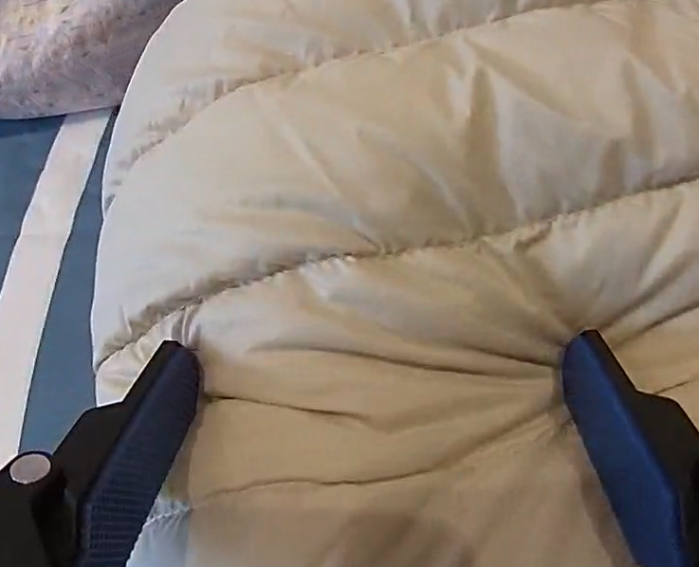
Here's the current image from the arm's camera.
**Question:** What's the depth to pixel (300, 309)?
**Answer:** 9.9cm.

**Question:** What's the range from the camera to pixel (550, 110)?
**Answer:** 9.4cm.

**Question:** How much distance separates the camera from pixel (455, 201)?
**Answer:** 9.7cm.

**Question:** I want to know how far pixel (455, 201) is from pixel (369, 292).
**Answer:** 2.1cm.

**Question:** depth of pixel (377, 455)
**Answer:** 9.6cm.

